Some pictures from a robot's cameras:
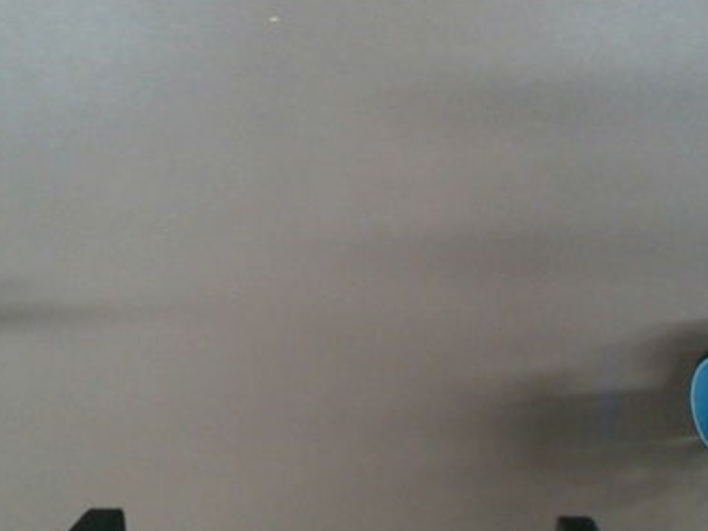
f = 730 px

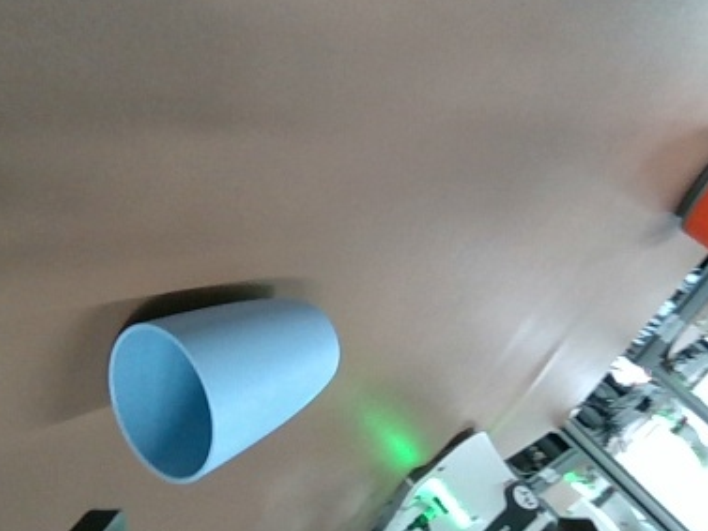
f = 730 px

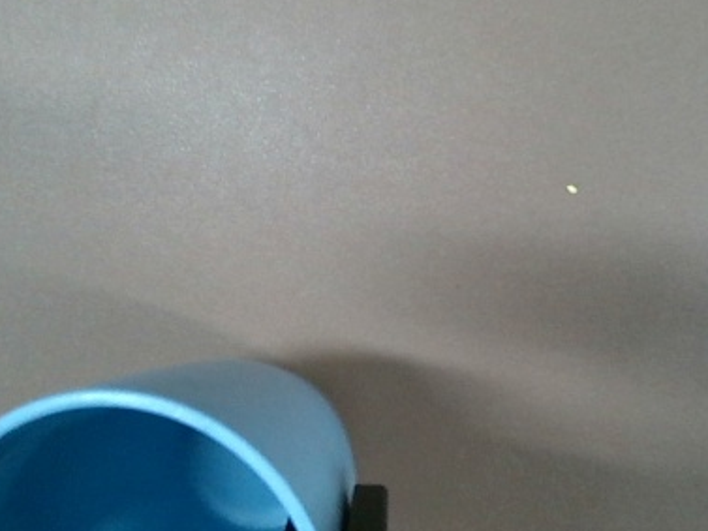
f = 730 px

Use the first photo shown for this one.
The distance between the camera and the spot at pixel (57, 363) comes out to 51.7 centimeters.
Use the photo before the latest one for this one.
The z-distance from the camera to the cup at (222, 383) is 33.7 centimeters.
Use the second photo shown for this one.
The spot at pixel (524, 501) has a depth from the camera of 96.9 centimeters.
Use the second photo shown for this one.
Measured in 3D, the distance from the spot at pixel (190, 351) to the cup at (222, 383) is 2.1 centimeters.
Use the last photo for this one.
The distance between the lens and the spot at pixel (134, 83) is 23.5 centimeters.
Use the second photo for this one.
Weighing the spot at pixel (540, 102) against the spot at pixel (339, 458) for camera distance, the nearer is the spot at pixel (540, 102).
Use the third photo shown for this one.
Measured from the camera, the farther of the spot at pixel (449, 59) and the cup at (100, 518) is the spot at pixel (449, 59).
